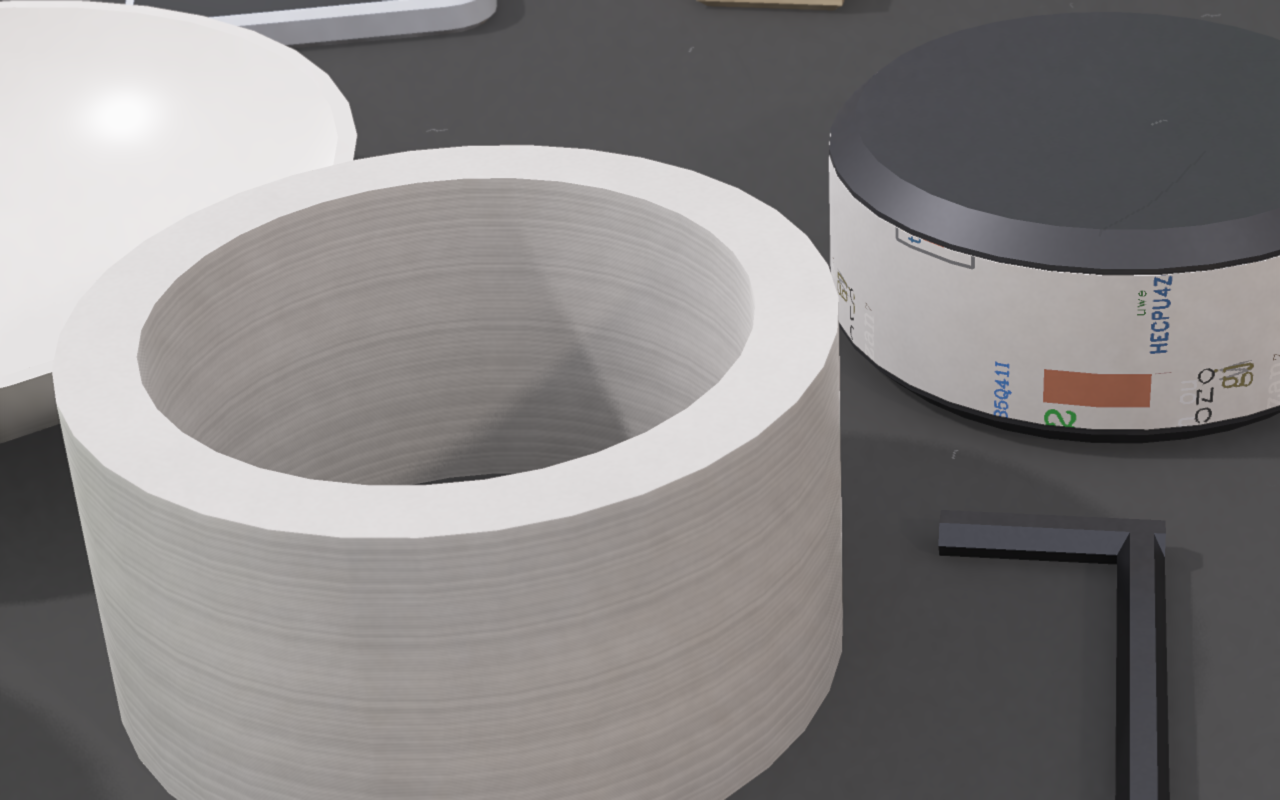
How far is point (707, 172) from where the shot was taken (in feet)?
1.464

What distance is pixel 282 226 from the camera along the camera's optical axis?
0.334 m

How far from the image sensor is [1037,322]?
0.351 metres

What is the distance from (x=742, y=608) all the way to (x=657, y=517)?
0.071ft

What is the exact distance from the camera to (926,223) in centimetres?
35.6

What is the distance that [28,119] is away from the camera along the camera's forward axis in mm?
449

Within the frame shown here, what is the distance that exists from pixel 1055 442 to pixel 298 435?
0.109 m

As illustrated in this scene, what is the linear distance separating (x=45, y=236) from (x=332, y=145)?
62 millimetres

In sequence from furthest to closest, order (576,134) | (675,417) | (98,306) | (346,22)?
1. (346,22)
2. (576,134)
3. (98,306)
4. (675,417)

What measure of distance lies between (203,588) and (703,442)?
5.8 cm

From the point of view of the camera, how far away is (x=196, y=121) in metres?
0.438

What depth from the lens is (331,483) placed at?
27.7 cm

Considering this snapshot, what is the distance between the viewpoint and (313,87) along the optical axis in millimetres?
417

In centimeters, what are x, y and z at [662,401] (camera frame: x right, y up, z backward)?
(0.3, 0.0, -34.8)

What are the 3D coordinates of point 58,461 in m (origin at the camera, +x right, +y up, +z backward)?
(-0.087, -0.009, -0.375)

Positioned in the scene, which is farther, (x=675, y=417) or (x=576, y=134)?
(x=576, y=134)

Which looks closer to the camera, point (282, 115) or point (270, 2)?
point (282, 115)
